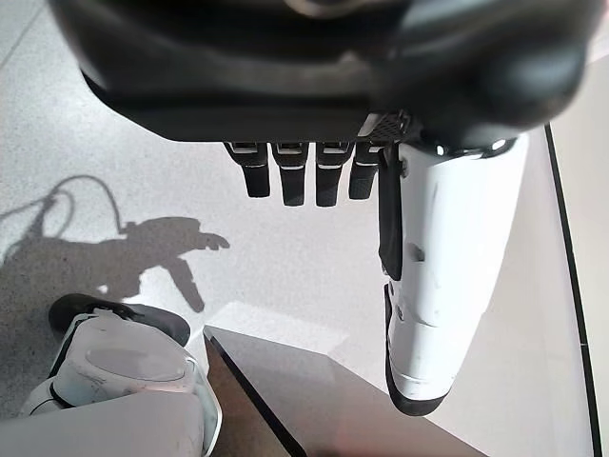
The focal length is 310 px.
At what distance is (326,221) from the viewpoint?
28.42 inches

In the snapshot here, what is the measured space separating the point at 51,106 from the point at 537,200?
1850 mm

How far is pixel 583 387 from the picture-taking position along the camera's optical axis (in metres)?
1.326

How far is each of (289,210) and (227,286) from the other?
20.7cm

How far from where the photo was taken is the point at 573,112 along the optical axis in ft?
5.452

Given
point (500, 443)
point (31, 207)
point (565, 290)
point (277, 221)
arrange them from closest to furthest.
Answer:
1. point (31, 207)
2. point (277, 221)
3. point (500, 443)
4. point (565, 290)

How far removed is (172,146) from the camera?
55.8cm

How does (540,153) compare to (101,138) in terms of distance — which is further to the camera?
(540,153)

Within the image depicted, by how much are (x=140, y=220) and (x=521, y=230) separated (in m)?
1.485

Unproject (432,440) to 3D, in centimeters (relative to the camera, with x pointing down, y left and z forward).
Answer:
(22.3, -12.4, 31.8)

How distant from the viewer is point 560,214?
159.6cm

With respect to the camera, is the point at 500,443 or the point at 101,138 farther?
the point at 500,443

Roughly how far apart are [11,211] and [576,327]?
6.505 ft

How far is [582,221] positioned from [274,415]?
1831 mm

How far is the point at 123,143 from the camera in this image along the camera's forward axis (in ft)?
1.696

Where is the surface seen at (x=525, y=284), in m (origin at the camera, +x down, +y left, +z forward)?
(0.244, -0.875, 1.259)

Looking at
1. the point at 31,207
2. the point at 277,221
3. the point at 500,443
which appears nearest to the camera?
the point at 31,207

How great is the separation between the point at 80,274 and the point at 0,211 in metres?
0.129

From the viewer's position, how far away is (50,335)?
417 millimetres

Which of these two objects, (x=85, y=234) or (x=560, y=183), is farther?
(x=560, y=183)

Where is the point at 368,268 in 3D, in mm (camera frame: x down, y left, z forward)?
(109, -140, 765)

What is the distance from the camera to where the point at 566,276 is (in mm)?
1491

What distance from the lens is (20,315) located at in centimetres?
40.4
